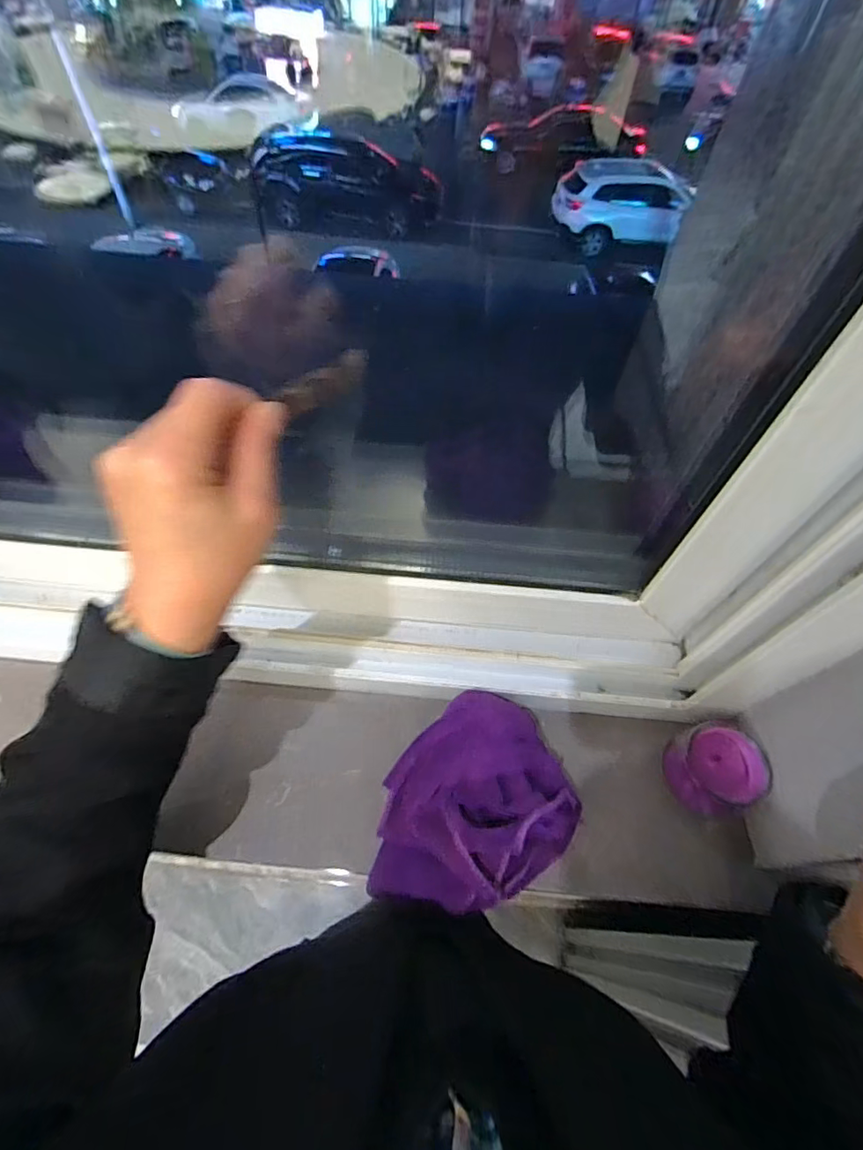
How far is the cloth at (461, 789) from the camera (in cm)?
33.9
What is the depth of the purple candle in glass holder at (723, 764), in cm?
36.5
